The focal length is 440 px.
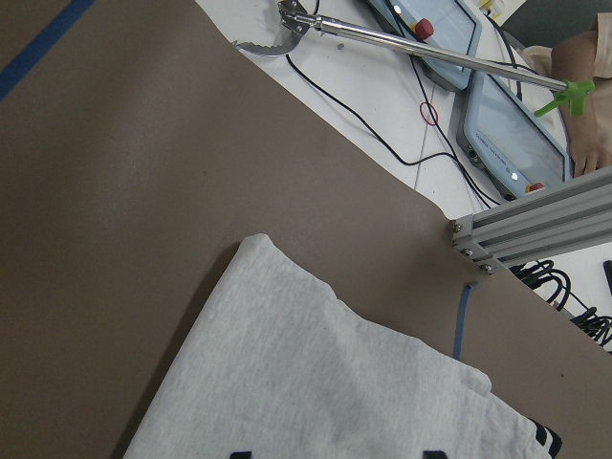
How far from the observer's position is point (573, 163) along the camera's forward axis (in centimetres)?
100.8

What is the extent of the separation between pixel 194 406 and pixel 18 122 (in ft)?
0.61

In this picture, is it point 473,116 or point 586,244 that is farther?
point 473,116

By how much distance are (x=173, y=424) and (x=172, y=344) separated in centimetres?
4.4

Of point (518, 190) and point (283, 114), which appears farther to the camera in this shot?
point (518, 190)

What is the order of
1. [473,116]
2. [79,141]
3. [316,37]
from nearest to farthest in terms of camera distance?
[79,141]
[316,37]
[473,116]

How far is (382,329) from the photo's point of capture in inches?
14.13

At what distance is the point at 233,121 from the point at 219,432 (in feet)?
0.70

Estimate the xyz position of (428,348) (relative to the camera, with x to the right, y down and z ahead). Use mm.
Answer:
(105, 100, 382)

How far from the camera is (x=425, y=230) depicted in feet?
1.43

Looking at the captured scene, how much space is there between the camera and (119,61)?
0.959 feet

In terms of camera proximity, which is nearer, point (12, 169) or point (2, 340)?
point (2, 340)

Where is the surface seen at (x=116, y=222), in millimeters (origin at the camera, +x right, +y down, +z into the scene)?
(-112, -6, 262)

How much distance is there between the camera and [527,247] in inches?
16.28

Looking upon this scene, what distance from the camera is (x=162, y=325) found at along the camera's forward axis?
262 mm

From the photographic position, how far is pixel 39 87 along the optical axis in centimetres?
25.7

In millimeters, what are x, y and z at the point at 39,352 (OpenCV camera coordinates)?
(-133, 60, 221)

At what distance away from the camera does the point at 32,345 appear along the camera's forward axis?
21.9 centimetres

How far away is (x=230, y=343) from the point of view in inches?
11.03

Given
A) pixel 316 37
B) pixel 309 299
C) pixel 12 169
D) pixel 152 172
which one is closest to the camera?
pixel 12 169

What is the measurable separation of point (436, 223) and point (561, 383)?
251mm

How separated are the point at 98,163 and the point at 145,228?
0.05 m

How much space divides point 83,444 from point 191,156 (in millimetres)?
182
